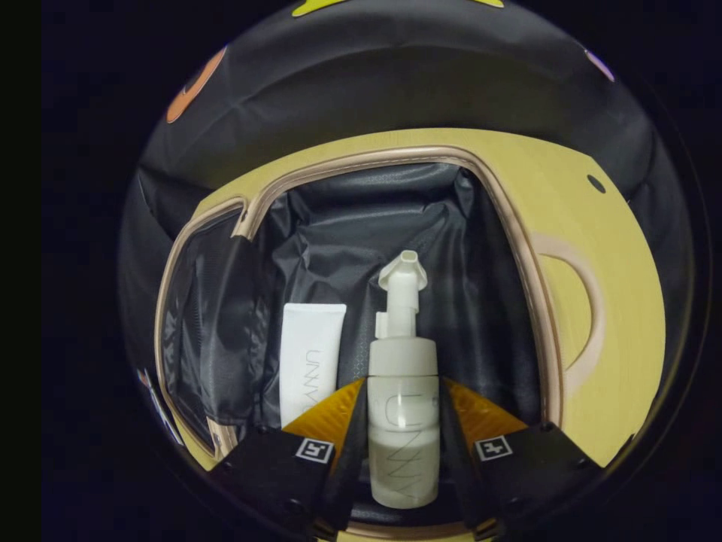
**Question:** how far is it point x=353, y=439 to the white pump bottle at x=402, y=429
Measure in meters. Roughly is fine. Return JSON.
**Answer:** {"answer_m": 0.03}

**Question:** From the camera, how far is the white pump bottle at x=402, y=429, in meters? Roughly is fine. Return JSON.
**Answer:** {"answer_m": 0.09}

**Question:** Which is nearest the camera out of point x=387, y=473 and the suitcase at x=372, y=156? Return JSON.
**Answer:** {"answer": "point x=387, y=473"}

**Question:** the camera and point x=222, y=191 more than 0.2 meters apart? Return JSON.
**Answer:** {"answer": true}

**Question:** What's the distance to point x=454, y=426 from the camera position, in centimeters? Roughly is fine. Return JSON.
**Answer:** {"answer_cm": 8}

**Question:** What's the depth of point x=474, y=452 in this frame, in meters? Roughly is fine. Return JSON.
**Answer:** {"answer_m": 0.05}

